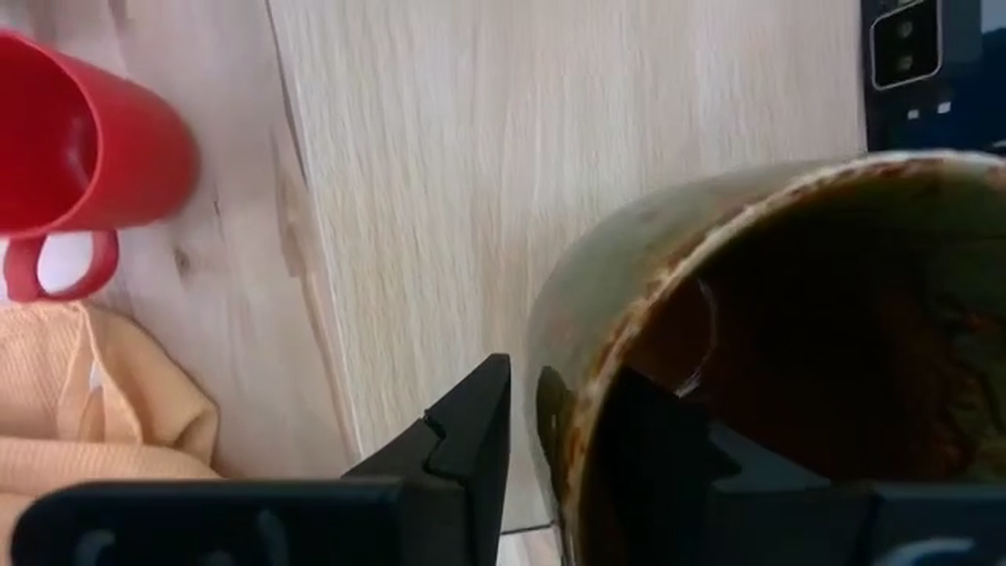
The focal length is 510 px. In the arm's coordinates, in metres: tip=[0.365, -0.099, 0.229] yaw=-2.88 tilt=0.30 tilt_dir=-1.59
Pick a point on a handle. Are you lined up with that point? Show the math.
Handle: at (25, 291)
Spot straight below the gripper: (554, 376)
Offset right in the image ≈ -0.222 m
Offset up in the image ≈ 0.011 m
Image right, in the arm's axes = (cos(yaw), sin(yaw)) = (cos(-2.88), sin(-2.88)) = (-0.966, -0.259)
Image up, in the arm's axes = (-sin(yaw), cos(yaw)) = (0.259, -0.966)
Move = offset right × image right + offset up × image up = -0.222 × (-0.966, -0.259) + 0.011 × (0.259, -0.966) = (0.217, 0.047) m
New position = tip + move = (0.365, -0.099) + (0.217, 0.047) = (0.582, -0.052) m
Length of the move = √(0.217² + 0.047²) = 0.222 m
Lined up (within 0.02 m)? 0.222 ≥ 0.02, so no
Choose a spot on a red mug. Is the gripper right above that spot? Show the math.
Red mug: at (99, 156)
Spot straight below the gripper: (554, 376)
Offset right in the image ≈ -0.174 m
Offset up in the image ≈ 0.069 m
Image right, in the arm's axes = (cos(yaw), sin(yaw)) = (cos(-2.88), sin(-2.88)) = (-0.966, -0.259)
Image up, in the arm's axes = (-sin(yaw), cos(yaw)) = (0.259, -0.966)
Move = offset right × image right + offset up × image up = -0.174 × (-0.966, -0.259) + 0.069 × (0.259, -0.966) = (0.186, -0.022) m
New position = tip + move = (0.365, -0.099) + (0.186, -0.022) = (0.551, -0.121) m
Length of the move = √(0.186² + (-0.022)²) = 0.187 m
Lined up (within 0.02 m)? 0.187 ≥ 0.02, so no
